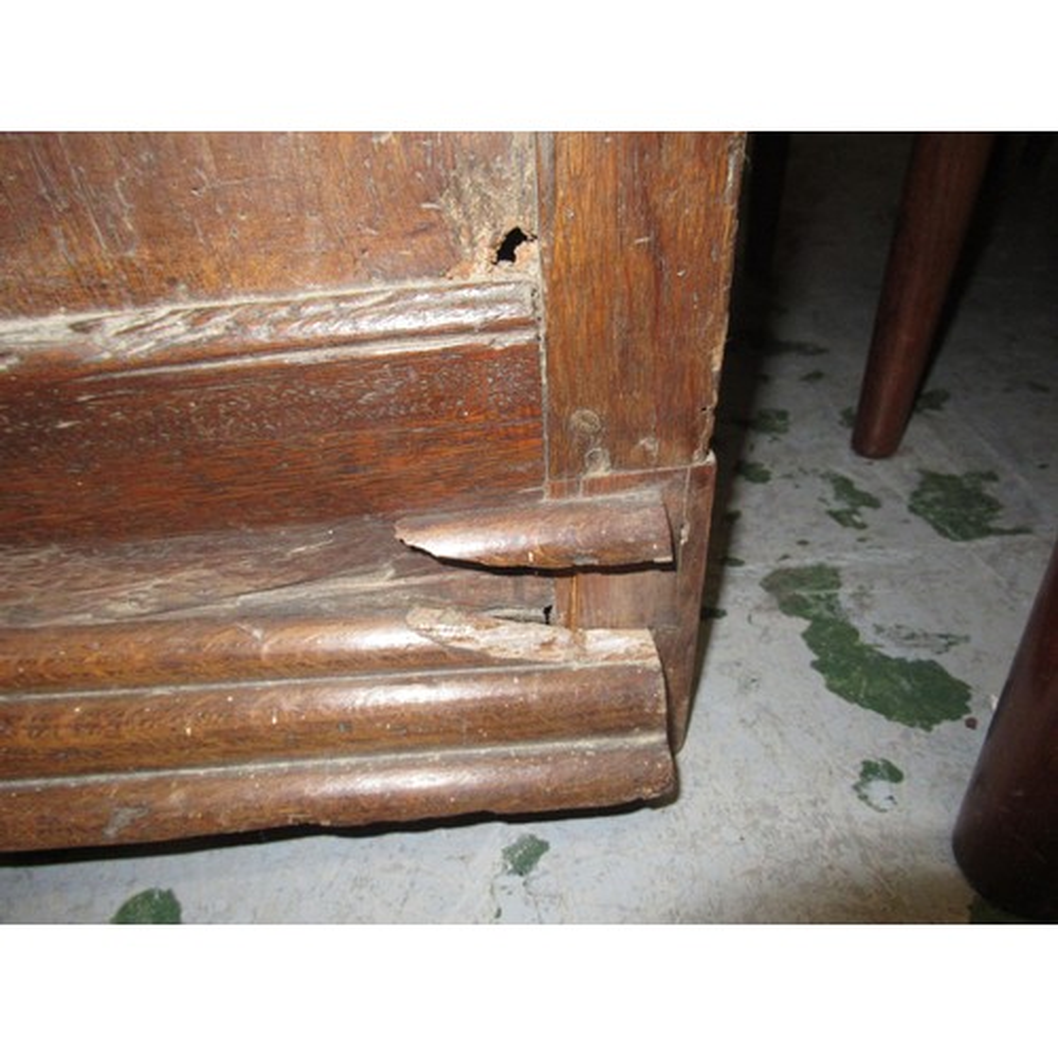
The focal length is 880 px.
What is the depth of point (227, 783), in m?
0.33
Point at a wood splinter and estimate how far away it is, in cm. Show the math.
Pixel: (549, 534)
Endpoints: (398, 538), (671, 532)
Size in pixels = sqrt((671 - 398)^2 + (538 - 532)^2) = 273 px
Actual size: about 9.1 cm
Depth = focal length * actual size / size in pixels = 880 * 9.1 / 273 = 29.3 cm
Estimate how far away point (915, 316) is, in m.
0.53
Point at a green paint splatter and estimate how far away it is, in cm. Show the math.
Pixel: (860, 659)
Endpoints: (767, 576), (942, 722)
Size in pixels = sqrt((942 - 767)^2 + (722 - 576)^2) = 228 px
Actual size: about 11.3 cm
Depth = focal length * actual size / size in pixels = 880 * 11.3 / 228 = 43.6 cm
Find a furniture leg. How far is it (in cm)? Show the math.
Pixel: (917, 282)
Endpoints: (870, 455), (959, 134)
Size in pixels = sqrt((959 - 870)^2 + (455 - 134)^2) = 333 px
Actual size: about 19.3 cm
Depth = focal length * actual size / size in pixels = 880 * 19.3 / 333 = 51.0 cm
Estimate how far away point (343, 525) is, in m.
0.30
